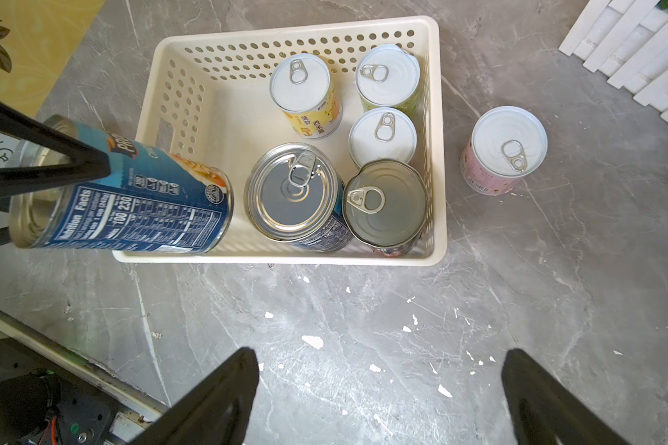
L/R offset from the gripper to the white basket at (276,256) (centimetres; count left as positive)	9.6
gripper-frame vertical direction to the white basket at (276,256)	down
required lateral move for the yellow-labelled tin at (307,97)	left
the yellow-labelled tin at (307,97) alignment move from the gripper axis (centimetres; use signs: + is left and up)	[7.9, 6.2]
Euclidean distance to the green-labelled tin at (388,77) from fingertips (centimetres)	28.8
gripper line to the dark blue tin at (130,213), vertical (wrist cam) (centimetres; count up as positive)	0.5
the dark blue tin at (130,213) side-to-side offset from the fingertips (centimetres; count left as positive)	17.1
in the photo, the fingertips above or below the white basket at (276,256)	below
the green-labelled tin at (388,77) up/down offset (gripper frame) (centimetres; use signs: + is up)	8.2
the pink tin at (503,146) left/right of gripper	right
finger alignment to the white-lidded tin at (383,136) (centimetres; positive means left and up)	[-1.0, 2.8]
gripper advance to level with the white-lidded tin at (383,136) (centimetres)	23.3
